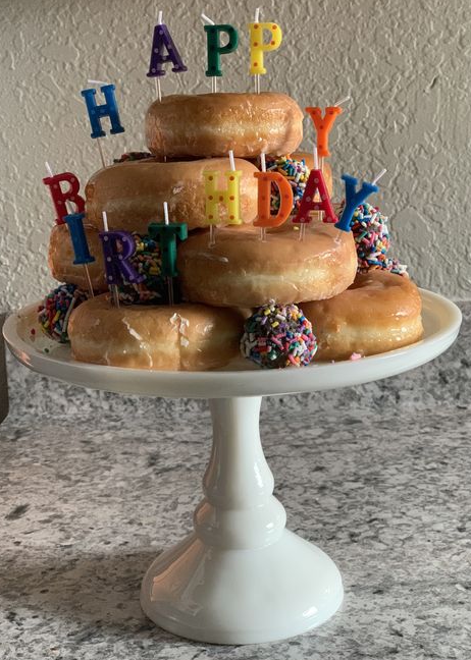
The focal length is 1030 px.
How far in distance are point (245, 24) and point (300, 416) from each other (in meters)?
0.52

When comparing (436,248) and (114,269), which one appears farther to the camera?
(436,248)

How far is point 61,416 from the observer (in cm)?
141

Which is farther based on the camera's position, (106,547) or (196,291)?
(106,547)

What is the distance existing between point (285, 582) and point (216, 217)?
33 cm

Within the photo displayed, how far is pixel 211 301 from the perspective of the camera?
790mm

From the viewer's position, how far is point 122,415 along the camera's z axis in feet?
4.62

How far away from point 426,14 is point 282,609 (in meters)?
0.78

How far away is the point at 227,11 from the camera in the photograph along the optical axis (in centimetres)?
130

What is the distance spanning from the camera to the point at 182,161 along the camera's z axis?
0.87 metres

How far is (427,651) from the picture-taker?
845 millimetres

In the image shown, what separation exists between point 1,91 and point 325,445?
623mm

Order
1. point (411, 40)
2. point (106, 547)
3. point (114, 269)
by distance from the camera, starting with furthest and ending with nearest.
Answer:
point (411, 40), point (106, 547), point (114, 269)

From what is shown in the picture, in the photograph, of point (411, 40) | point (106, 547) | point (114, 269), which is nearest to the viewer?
point (114, 269)

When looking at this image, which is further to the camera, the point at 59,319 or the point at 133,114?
the point at 133,114

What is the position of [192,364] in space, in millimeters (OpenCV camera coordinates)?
(-33, 26, 778)

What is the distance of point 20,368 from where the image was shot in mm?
1380

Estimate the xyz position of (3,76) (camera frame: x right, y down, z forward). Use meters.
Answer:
(-0.30, -0.33, 1.33)

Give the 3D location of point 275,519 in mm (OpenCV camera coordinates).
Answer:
(36, 171, 923)

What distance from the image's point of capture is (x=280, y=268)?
2.52 ft

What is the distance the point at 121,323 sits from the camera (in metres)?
0.77

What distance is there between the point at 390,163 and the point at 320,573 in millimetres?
612

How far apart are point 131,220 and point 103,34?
58 cm
